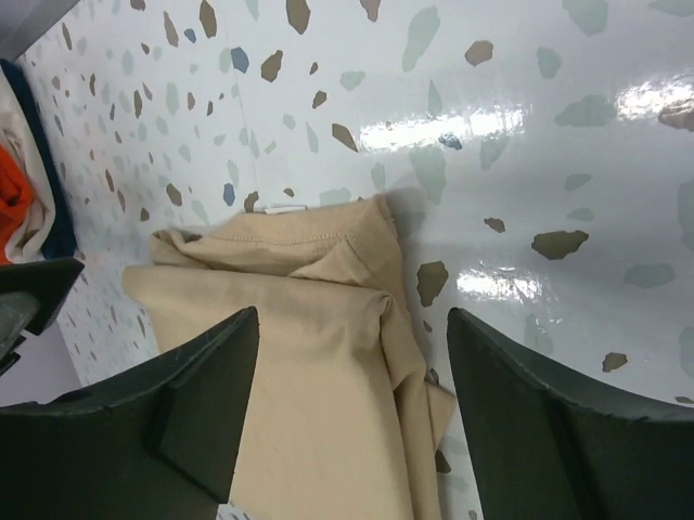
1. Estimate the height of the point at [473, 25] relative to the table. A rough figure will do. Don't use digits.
zero centimetres
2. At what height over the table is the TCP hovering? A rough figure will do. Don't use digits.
six centimetres
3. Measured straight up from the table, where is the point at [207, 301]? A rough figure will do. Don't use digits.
four centimetres
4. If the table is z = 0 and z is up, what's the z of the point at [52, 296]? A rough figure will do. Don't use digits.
eight centimetres
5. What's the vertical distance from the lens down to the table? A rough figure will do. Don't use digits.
sixteen centimetres
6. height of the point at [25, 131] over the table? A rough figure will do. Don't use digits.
two centimetres
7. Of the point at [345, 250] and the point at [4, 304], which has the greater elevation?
the point at [4, 304]
